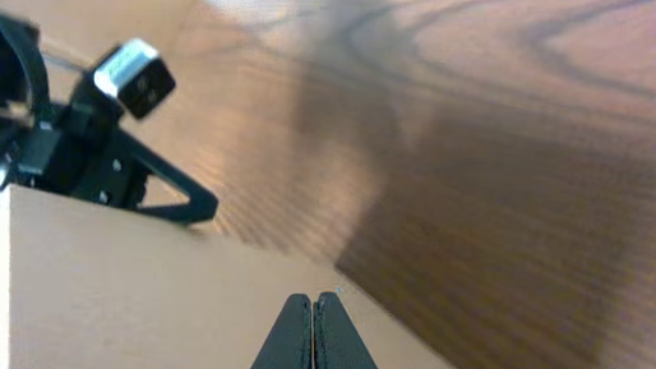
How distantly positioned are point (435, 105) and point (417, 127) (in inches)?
0.83

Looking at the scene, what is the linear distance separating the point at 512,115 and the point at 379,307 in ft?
0.527

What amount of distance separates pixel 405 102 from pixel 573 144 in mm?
133

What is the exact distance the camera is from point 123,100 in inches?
10.62

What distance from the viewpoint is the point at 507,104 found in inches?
10.98

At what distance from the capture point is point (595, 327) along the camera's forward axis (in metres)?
0.214

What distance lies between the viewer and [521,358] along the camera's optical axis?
0.765ft

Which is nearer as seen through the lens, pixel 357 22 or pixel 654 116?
pixel 654 116

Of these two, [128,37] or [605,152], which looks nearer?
[605,152]

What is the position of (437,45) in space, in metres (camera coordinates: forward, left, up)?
(0.333, -0.087, 0.112)

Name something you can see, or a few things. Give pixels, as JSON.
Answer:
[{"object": "lid", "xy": [137, 290]}]

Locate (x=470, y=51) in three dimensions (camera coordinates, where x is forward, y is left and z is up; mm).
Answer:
(310, -106, 99)

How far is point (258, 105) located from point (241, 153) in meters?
0.063

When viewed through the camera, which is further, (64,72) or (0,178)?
(64,72)

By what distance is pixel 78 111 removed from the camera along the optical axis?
23.4 cm

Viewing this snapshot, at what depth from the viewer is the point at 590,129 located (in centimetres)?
24.0

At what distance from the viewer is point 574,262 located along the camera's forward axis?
22.8 centimetres

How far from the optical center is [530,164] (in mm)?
258
